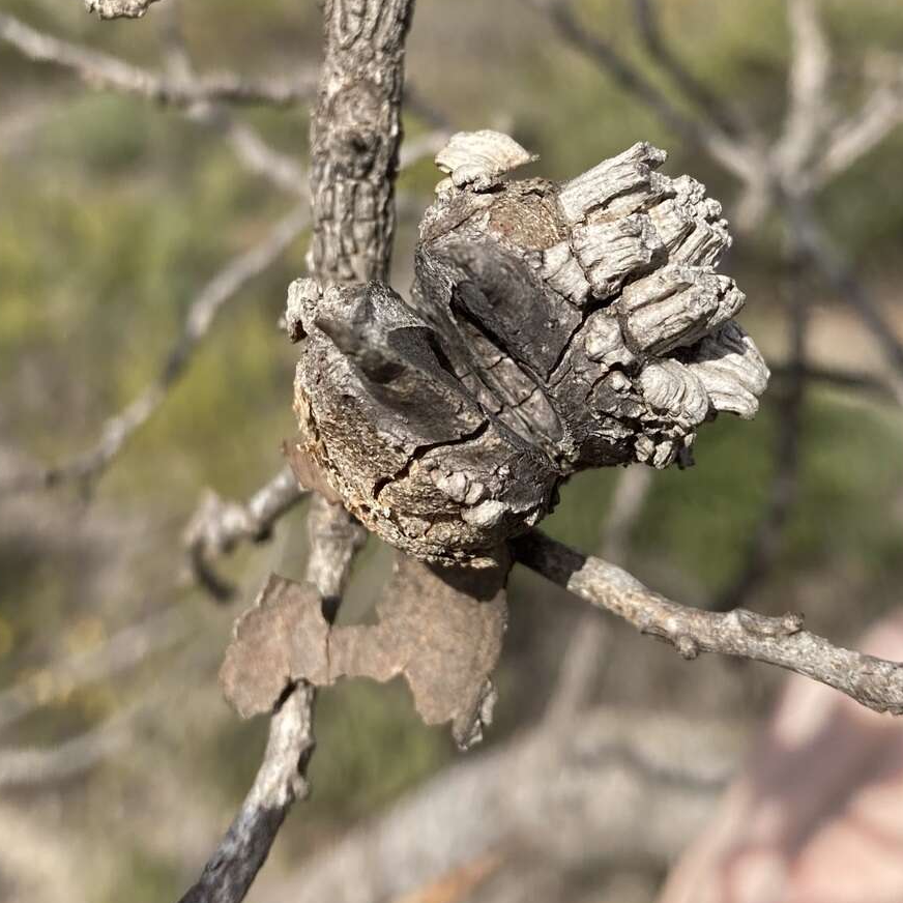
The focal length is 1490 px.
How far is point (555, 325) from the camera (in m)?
0.093
